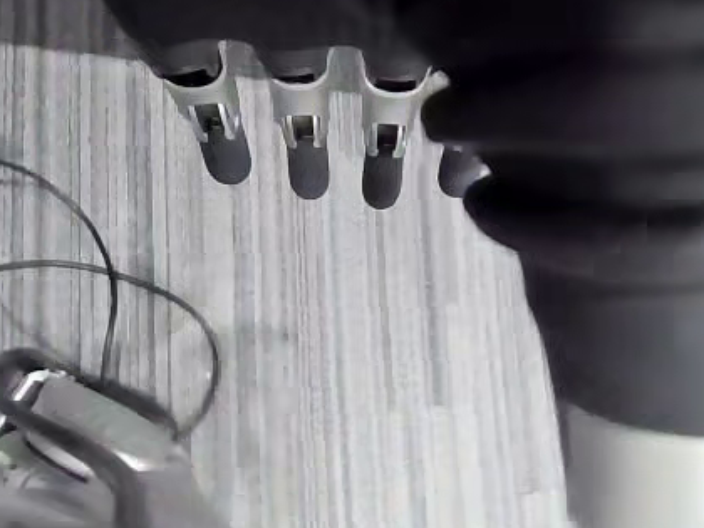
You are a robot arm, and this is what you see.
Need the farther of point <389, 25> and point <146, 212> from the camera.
I'd go with point <146, 212>.
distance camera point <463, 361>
I'd estimate 641 mm.
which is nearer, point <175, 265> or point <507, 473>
Closer: point <175, 265>
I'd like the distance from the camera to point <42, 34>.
Depth: 500 mm.
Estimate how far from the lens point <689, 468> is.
The depth is 80 mm.
